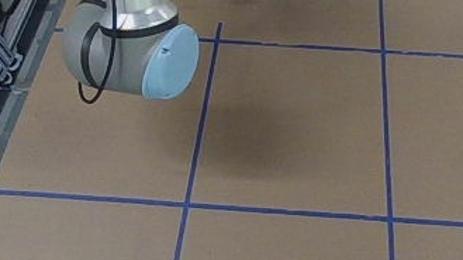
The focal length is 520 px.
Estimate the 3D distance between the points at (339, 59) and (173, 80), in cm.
53.7
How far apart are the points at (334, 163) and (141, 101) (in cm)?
44.5
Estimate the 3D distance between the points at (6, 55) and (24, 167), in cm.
125.0
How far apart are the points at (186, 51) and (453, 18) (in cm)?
77.2
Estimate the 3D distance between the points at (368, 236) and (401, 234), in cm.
6.5
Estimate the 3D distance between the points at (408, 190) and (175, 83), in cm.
53.9
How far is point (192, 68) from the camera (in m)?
0.82
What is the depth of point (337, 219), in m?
1.00
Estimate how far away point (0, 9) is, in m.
2.23
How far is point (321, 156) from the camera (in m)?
1.08
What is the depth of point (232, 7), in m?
1.31
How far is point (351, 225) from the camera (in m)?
1.00
